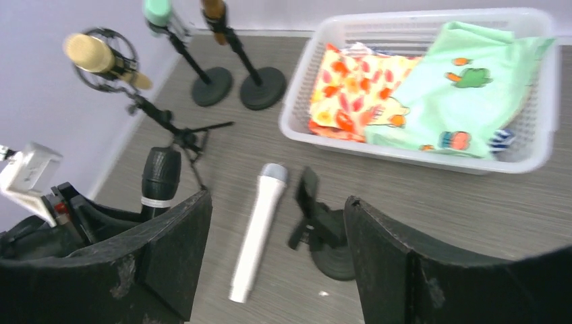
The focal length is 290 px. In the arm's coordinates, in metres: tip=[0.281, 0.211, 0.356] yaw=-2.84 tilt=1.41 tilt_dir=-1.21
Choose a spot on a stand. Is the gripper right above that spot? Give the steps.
Stand: pixel (320, 229)
Going straight down, the gripper lands at: (359, 285)
Error right in the image ≈ -0.006 m
Error up in the image ≈ 0.022 m
Image right, in the arm's axes = (cos(yaw), sin(yaw)) = (cos(-2.84), sin(-2.84)) = (-0.955, -0.297)
Image up, in the arm's axes = (-sin(yaw), cos(yaw)) = (0.297, -0.955)
Move = error right × image right + error up × image up = -0.006 × (-0.955, -0.297) + 0.022 × (0.297, -0.955) = (0.012, -0.019) m
Target = tip + move = (0.281, 0.211) + (0.012, -0.019) = (0.293, 0.192) m
Length of the move = √(0.012² + (-0.019)²) = 0.022 m
Lined up (within 0.02 m)? 0.022 ≥ 0.02, so no
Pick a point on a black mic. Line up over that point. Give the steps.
Black mic: pixel (161, 171)
Going straight down, the gripper lands at: (359, 285)
Error right in the image ≈ -0.191 m
Error up in the image ≈ 0.109 m
Image right, in the arm's axes = (cos(yaw), sin(yaw)) = (cos(-2.84), sin(-2.84)) = (-0.955, -0.297)
Image up, in the arm's axes = (-sin(yaw), cos(yaw)) = (0.297, -0.955)
Move = error right × image right + error up × image up = -0.191 × (-0.955, -0.297) + 0.109 × (0.297, -0.955) = (0.215, -0.047) m
Target = tip + move = (0.281, 0.211) + (0.215, -0.047) = (0.496, 0.164) m
Length of the move = √(0.215² + (-0.047)²) = 0.220 m
Lined up to begin with (within 0.02 m)? 0.220 ≥ 0.02, so no
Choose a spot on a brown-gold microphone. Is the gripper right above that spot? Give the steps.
Brown-gold microphone: pixel (88, 52)
Going straight down, the gripper lands at: (359, 285)
Error right in the image ≈ -0.291 m
Error up in the image ≈ 0.275 m
Image right, in the arm's axes = (cos(yaw), sin(yaw)) = (cos(-2.84), sin(-2.84)) = (-0.955, -0.297)
Image up, in the arm's axes = (-sin(yaw), cos(yaw)) = (0.297, -0.955)
Move = error right × image right + error up × image up = -0.291 × (-0.955, -0.297) + 0.275 × (0.297, -0.955) = (0.360, -0.176) m
Target = tip + move = (0.281, 0.211) + (0.360, -0.176) = (0.641, 0.035) m
Length of the move = √(0.360² + (-0.176)²) = 0.401 m
Lined up (within 0.02 m)? 0.401 ≥ 0.02, so no
